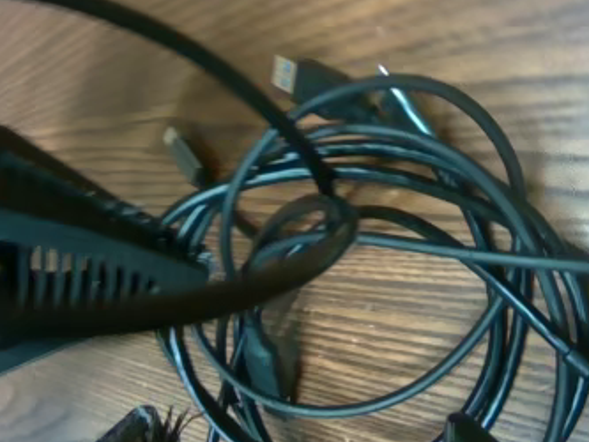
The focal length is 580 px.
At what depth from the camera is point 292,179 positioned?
20.8cm

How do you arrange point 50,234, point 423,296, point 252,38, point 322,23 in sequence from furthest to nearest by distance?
point 252,38 → point 322,23 → point 423,296 → point 50,234

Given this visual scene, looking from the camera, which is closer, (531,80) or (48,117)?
(531,80)

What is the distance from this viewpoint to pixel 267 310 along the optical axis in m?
0.233

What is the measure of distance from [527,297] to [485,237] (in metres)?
0.022

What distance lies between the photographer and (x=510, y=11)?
0.168 m

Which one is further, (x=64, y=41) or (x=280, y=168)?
(x=64, y=41)

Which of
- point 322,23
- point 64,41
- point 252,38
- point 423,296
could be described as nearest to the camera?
point 423,296

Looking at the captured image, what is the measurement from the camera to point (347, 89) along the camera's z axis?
0.595 ft

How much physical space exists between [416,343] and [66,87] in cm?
24.8

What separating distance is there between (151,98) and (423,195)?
0.153m

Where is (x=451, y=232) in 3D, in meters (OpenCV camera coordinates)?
(0.050, 0.004, 0.181)

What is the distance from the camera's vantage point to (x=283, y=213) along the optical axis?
209 mm

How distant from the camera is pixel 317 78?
0.665 ft

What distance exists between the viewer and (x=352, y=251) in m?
0.206

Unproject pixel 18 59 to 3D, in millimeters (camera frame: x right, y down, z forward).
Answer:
(-173, -102, 366)

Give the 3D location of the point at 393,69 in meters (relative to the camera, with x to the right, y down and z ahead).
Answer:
(0.034, -0.051, 0.194)

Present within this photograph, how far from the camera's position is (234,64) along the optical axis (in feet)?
0.795

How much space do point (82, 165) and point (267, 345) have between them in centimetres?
16.8

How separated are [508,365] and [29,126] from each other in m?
0.314

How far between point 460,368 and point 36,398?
28.4 centimetres

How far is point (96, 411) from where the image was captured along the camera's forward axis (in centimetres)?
31.5

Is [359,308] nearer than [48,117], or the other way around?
[359,308]
